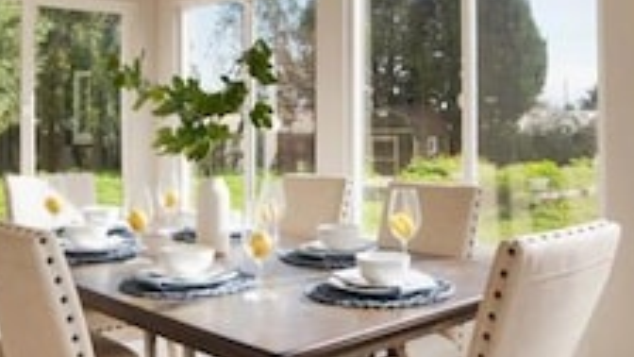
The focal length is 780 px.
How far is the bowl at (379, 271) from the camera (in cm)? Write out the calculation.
Edge pixels: (356, 266), (410, 266)
Physical span ≈ 15.0 cm
Apparent span = 410 − 356 = 54 px
Depth = focal length × physical span ÷ apparent span = 780 × 15.0 ÷ 54 = 216.7 cm
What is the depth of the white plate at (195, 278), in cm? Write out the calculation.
Edge pixels: (142, 281), (237, 278)
Physical span ≈ 26.4 cm
Apparent span = √((237 − 142)² + (281 − 278)²) = 95 px
Depth = focal length × physical span ÷ apparent span = 780 × 26.4 ÷ 95 = 216.8 cm
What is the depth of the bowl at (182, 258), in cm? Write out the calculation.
Edge pixels: (156, 256), (216, 264)
Physical span ≈ 16.8 cm
Apparent span = √((216 − 156)² + (264 − 256)²) = 61 px
Depth = focal length × physical span ÷ apparent span = 780 × 16.8 ÷ 61 = 214.8 cm
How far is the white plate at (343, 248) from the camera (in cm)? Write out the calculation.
Edge pixels: (296, 247), (375, 244)
Physical span ≈ 27.3 cm
Apparent span = √((375 − 296)² + (247 − 244)²) = 79 px
Depth = focal length × physical span ÷ apparent span = 780 × 27.3 ÷ 79 = 269.5 cm
